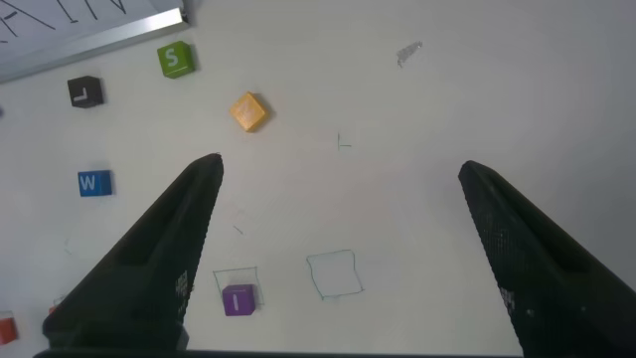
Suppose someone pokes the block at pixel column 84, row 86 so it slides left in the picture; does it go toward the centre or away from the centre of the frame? Away from the centre.
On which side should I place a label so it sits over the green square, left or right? Left.
